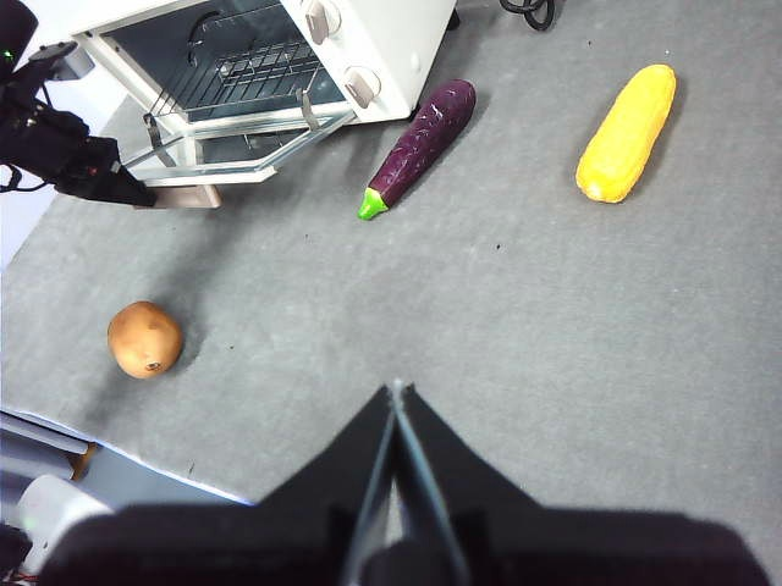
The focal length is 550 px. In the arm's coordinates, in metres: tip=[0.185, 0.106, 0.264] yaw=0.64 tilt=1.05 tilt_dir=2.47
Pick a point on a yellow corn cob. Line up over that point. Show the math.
Yellow corn cob: at (626, 133)
Spot straight below the gripper: (570, 571)
Gap right in the image ≈ 0.097 m
Gap up in the image ≈ 0.283 m
Image right, in the arm's axes = (cos(yaw), sin(yaw)) = (cos(0.64), sin(0.64)) = (0.802, 0.597)
Image up, in the arm's axes = (-sin(yaw), cos(yaw)) = (-0.597, 0.802)
Move = gap right · image right + gap up · image up = 0.097 · (0.802, 0.597) + 0.283 · (-0.597, 0.802) = (-0.091, 0.285) m
New position = tip + move = (0.185, 0.106) + (-0.091, 0.285) = (0.094, 0.391) m
Distance to move = √((-0.091)² + 0.285²) = 0.299 m
Already lined up (within 0.02 m)? 0.299 ≥ 0.02, so no
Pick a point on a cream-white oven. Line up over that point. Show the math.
Cream-white oven: at (380, 42)
Spot straight below the gripper: (570, 571)
Gap right in the image ≈ -0.078 m
Gap up in the image ≈ 0.414 m
Image right, in the arm's axes = (cos(yaw), sin(yaw)) = (cos(0.64), sin(0.64)) = (0.802, 0.597)
Image up, in the arm's axes = (-sin(yaw), cos(yaw)) = (-0.597, 0.802)
Move = gap right · image right + gap up · image up = -0.078 · (0.802, 0.597) + 0.414 · (-0.597, 0.802) = (-0.310, 0.285) m
New position = tip + move = (0.185, 0.106) + (-0.310, 0.285) = (-0.125, 0.391) m
Distance to move = √((-0.310)² + 0.285²) = 0.421 m
Already lined up (within 0.02 m)? 0.421 ≥ 0.02, so no
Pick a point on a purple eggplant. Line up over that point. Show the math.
Purple eggplant: at (416, 147)
Spot straight below the gripper: (570, 571)
Gap right in the image ≈ -0.077 m
Gap up in the image ≈ 0.360 m
Image right, in the arm's axes = (cos(yaw), sin(yaw)) = (cos(0.64), sin(0.64)) = (0.802, 0.597)
Image up, in the arm's axes = (-sin(yaw), cos(yaw)) = (-0.597, 0.802)
Move = gap right · image right + gap up · image up = -0.077 · (0.802, 0.597) + 0.360 · (-0.597, 0.802) = (-0.277, 0.243) m
New position = tip + move = (0.185, 0.106) + (-0.277, 0.243) = (-0.092, 0.349) m
Distance to move = √((-0.277)² + 0.243²) = 0.368 m
Already lined up (within 0.02 m)? 0.368 ≥ 0.02, so no
